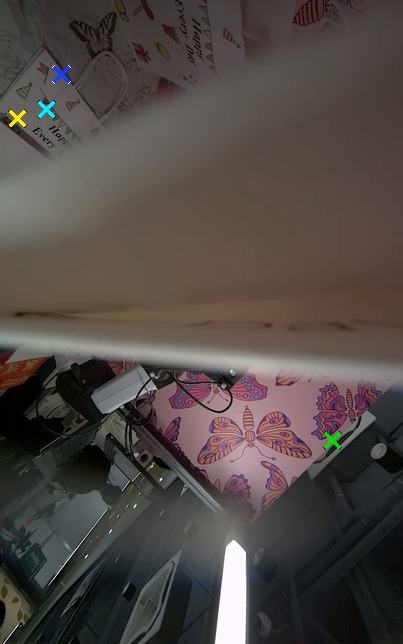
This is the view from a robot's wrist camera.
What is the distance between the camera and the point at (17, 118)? ~40.0 centimetres
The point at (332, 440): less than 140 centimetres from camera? yes
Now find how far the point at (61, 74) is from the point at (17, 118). ~10.8 centimetres
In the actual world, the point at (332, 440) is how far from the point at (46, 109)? ~100.7 centimetres
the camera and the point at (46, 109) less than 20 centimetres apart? no
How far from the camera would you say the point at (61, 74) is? ~40.2 centimetres
